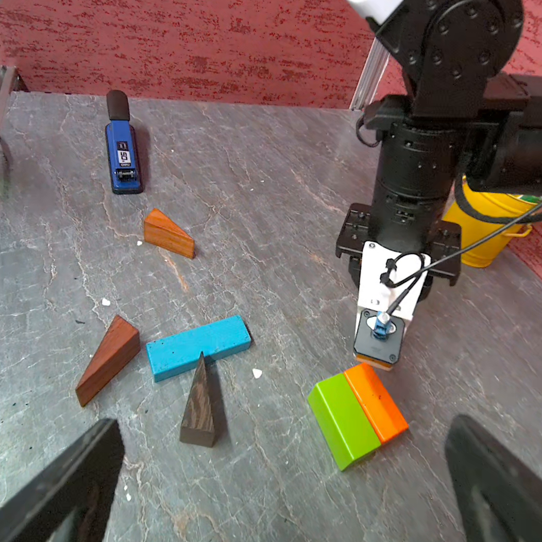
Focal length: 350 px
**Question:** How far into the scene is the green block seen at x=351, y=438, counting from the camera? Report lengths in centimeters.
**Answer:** 27.4 centimeters.

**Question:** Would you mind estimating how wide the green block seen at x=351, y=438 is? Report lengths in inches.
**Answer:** 1.5 inches.

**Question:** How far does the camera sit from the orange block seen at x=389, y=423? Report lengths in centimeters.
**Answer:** 28.8 centimeters.

